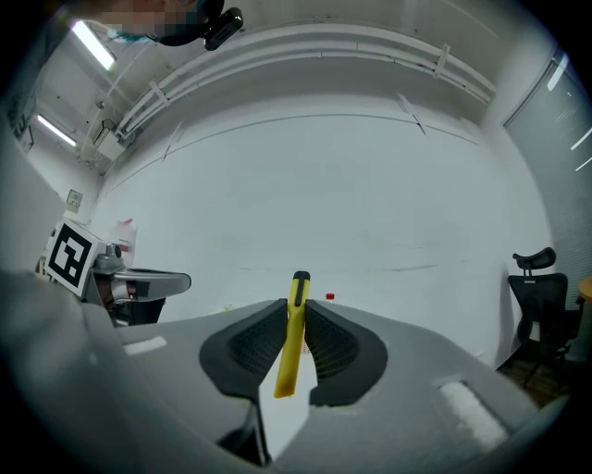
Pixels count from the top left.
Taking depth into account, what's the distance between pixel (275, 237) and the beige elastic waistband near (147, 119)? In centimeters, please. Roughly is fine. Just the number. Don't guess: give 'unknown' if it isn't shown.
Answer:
unknown
Where in the image can you see the slim yellow utility knife? Don't guess: give 'unknown' if it isn't shown.
Answer:
(293, 333)
